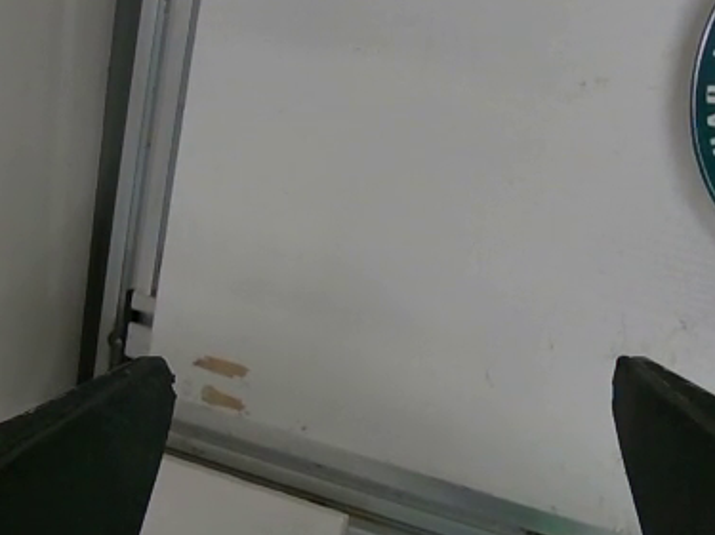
Query: Quick sanity check: pixel <130, 37> more than 1000 mm out from the camera? Yes or no?
Result: no
Query: Which one is closer up, pixel <620, 416> or pixel <142, 126>?
Result: pixel <620, 416>
Query: Pixel <140, 499> vs pixel <107, 307>: is the first one farther from the camera? Yes or no?
Result: no
Query: Depth of pixel <48, 395> from the viewer?
Result: 485 mm or so.
Query: How far does the camera sit from pixel <33, 227>?
Result: Depth: 440 mm.
Query: Quick check: how far is pixel <620, 416> from pixel <130, 37>?
Result: It comes to 401 mm.
Query: What distance separates pixel <107, 307> from pixel <33, 227>?
Result: 67 mm
Query: How much is the distance from pixel <48, 395> to pixel <142, 126>?
Result: Approximately 182 mm.
